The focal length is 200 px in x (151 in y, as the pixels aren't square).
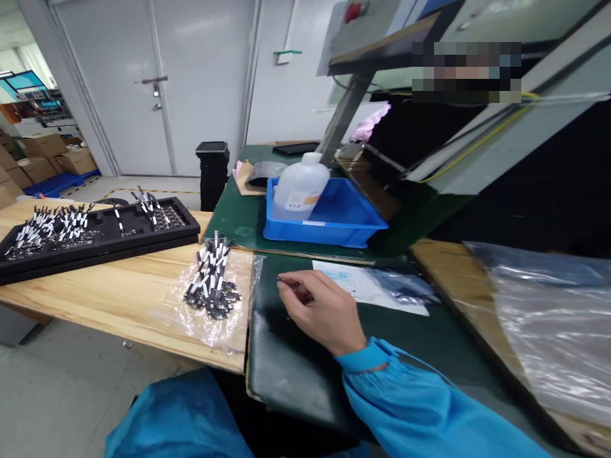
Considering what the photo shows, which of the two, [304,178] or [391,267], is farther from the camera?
[391,267]

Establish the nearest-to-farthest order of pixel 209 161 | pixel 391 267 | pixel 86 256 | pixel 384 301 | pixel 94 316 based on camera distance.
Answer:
1. pixel 94 316
2. pixel 86 256
3. pixel 384 301
4. pixel 391 267
5. pixel 209 161

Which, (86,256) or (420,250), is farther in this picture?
(420,250)

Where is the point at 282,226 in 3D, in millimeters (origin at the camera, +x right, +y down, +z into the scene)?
(-43, -6, 512)

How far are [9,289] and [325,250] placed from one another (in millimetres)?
720

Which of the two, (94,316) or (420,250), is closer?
(94,316)

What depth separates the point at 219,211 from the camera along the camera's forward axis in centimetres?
59.0

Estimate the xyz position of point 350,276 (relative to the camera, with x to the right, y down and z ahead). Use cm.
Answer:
(7.6, 12.3, 51.9)

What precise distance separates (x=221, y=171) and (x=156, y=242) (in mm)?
887

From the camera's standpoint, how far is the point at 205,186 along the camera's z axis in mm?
1123

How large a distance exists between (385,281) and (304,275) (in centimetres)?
23.8

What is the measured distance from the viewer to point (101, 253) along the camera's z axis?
1.010 ft

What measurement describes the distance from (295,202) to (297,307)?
1.004 ft

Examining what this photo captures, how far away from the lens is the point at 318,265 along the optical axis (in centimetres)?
52.1

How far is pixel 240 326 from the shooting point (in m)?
0.342

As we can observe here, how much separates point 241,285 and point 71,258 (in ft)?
1.236

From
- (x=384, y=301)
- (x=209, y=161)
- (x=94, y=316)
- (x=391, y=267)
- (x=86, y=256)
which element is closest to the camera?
(x=94, y=316)

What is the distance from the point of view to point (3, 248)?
197mm

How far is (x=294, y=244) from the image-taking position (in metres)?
0.537

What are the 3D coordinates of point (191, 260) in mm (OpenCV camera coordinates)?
(-223, 98, 417)

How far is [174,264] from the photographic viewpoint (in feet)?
1.296

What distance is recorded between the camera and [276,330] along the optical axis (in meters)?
0.359

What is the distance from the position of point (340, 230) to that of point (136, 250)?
1.480 ft
